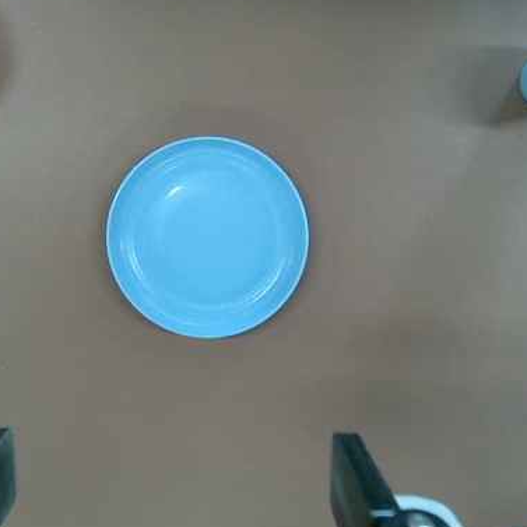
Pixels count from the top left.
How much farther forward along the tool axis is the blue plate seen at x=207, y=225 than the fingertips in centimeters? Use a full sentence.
The forward distance from the fingertips along the gripper's pointing direction to the blue plate is 39.7 cm.
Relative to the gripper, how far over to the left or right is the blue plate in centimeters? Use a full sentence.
Measured sideways from the fingers, the position of the blue plate is 0.9 cm to the right.
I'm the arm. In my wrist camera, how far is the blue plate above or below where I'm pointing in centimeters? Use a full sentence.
Measured in the wrist cam image, the blue plate's vertical distance from the end effector's aim line is 3.7 cm up.
